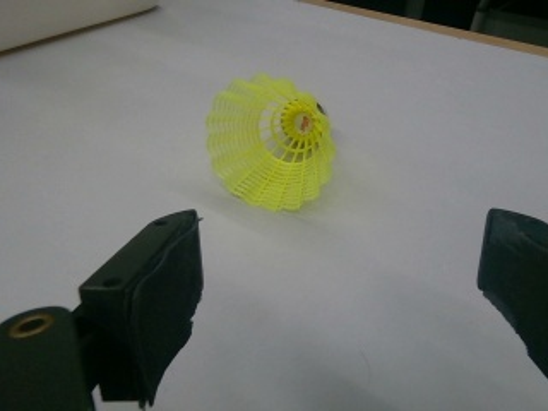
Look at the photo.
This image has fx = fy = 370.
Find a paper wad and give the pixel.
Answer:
not in the image
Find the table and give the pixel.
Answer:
[387, 250]
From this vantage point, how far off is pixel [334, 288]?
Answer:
15.5 cm
